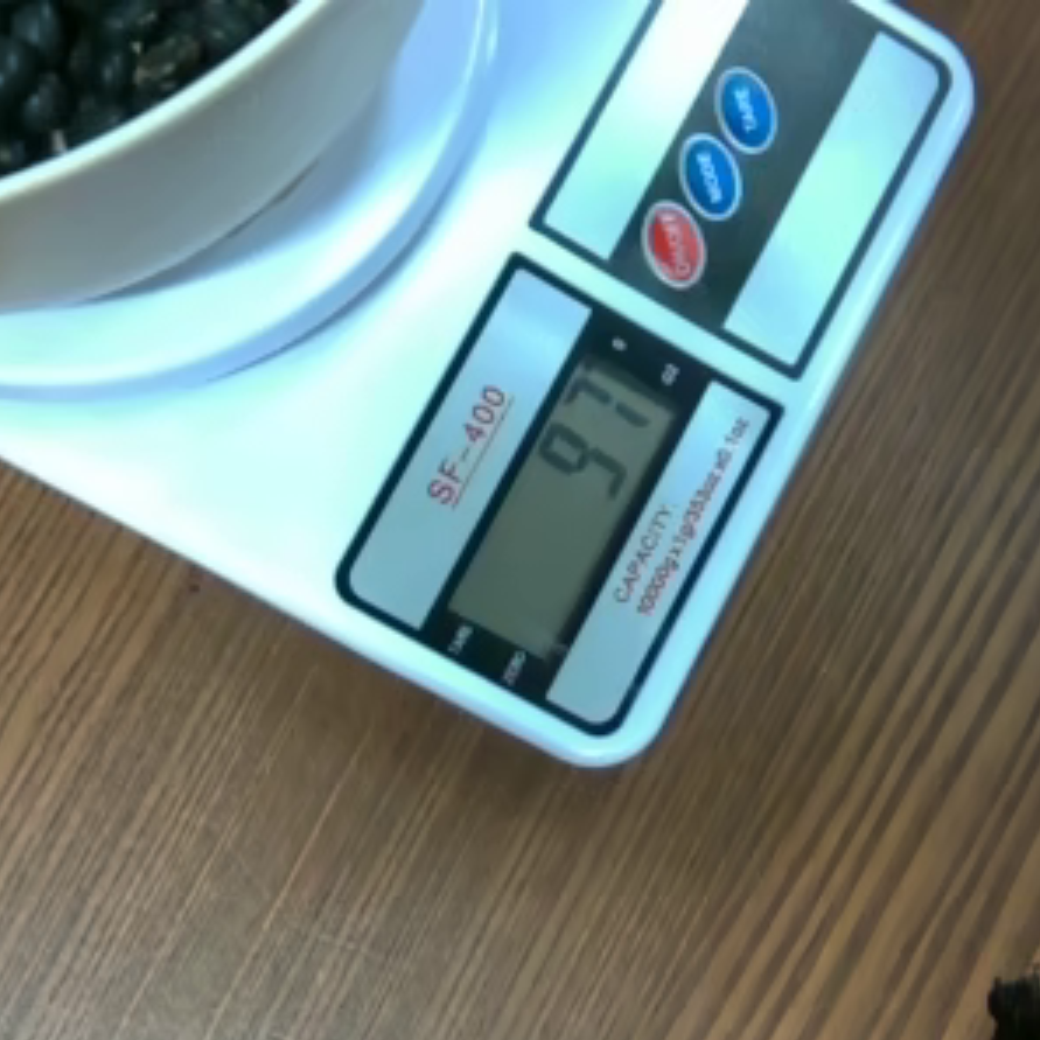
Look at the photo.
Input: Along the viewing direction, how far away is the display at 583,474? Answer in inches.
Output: Approximately 7.9 in.
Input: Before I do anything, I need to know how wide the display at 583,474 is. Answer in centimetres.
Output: About 2.0 cm, judging by the image.
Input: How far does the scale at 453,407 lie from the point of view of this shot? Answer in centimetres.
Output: Close to 19.8 cm.
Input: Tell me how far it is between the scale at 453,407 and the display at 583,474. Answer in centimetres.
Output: Somewhere around 2.5 cm.
